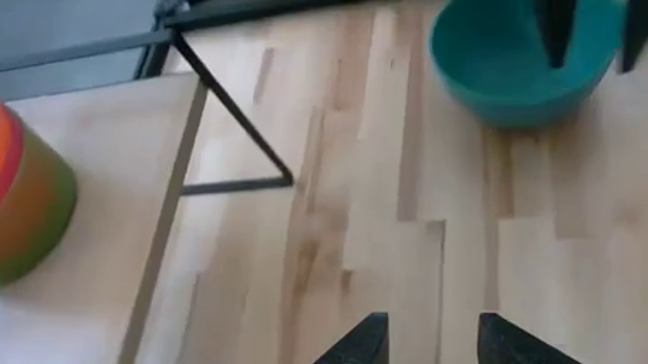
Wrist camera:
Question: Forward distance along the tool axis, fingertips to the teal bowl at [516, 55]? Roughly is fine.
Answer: 37 centimeters

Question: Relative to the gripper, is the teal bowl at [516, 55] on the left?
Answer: nope

